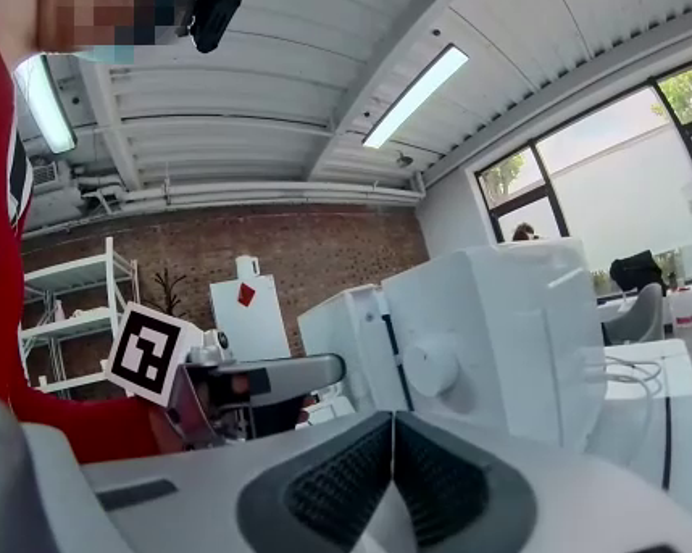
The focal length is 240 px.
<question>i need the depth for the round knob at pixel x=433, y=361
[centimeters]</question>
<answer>About 13.4 centimeters.</answer>
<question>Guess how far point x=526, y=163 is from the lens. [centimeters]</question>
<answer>Close to 239.7 centimeters.</answer>
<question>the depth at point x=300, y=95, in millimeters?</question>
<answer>It's about 1862 millimeters away.</answer>
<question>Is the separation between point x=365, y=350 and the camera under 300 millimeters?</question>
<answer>yes</answer>
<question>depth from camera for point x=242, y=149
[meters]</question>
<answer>Approximately 2.314 meters.</answer>
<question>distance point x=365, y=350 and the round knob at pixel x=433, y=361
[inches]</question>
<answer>That's roughly 2.4 inches.</answer>
